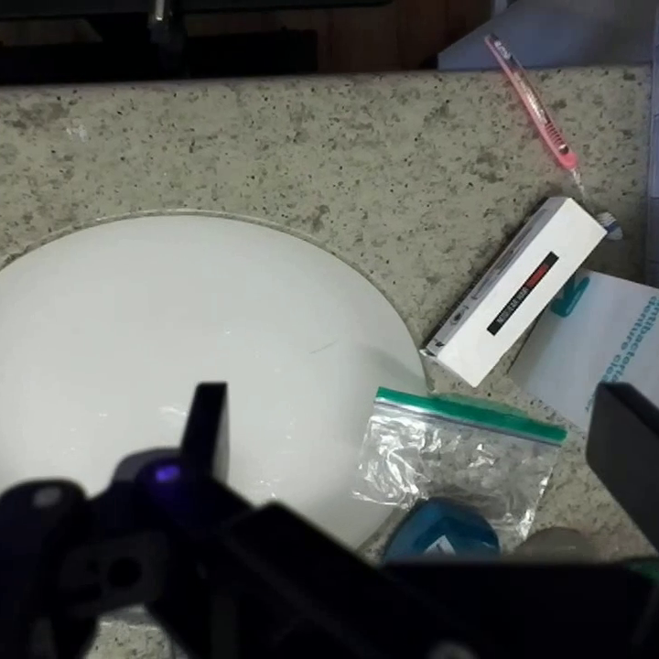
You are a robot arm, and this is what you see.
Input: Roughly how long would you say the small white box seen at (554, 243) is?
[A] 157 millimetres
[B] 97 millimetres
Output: A
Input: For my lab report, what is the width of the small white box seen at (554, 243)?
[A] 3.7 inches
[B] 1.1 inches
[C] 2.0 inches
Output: C
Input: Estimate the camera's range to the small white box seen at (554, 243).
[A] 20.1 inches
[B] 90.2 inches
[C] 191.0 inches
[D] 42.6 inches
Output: A
